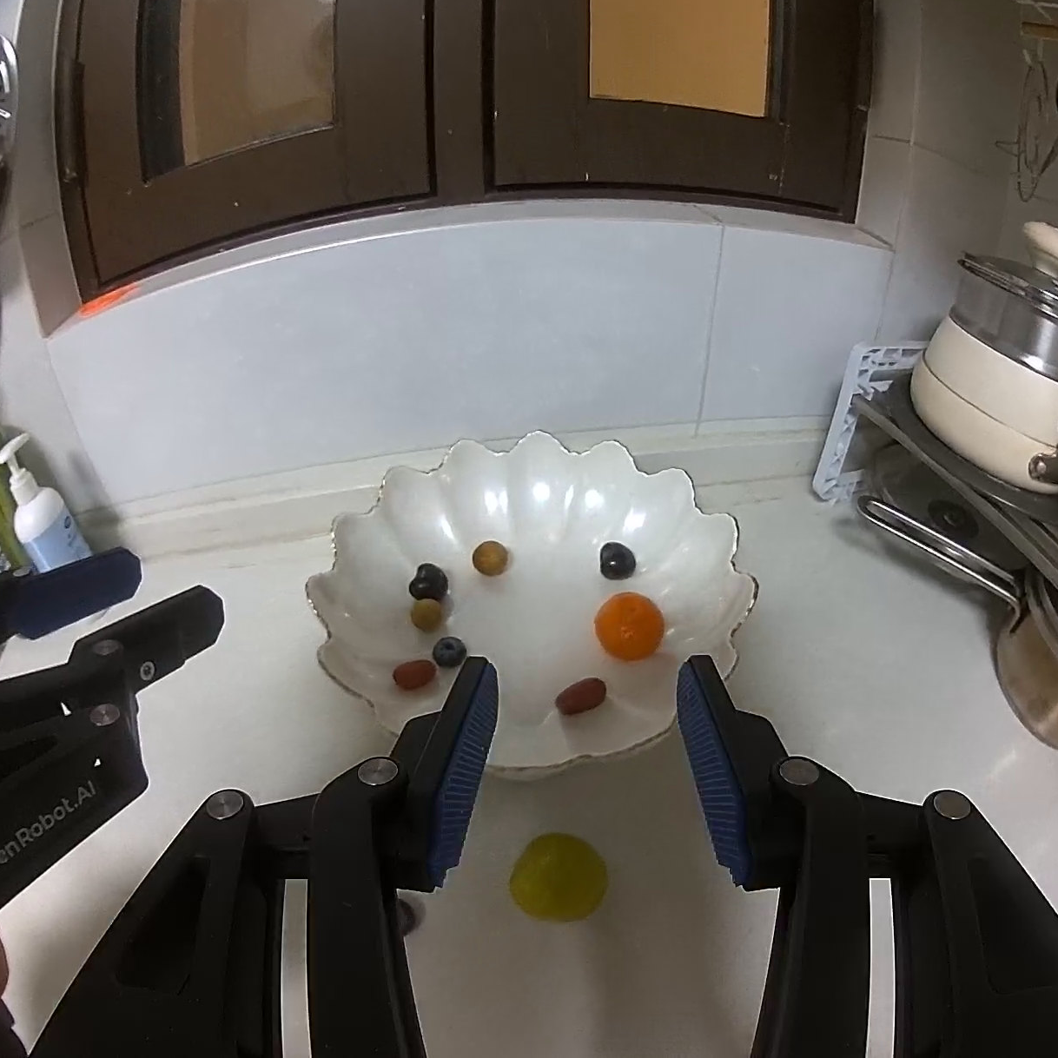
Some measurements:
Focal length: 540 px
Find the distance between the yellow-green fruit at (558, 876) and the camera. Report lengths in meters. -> 0.212 meters
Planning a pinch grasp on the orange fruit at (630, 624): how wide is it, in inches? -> 1.8 inches
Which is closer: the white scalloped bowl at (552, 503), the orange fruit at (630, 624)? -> the orange fruit
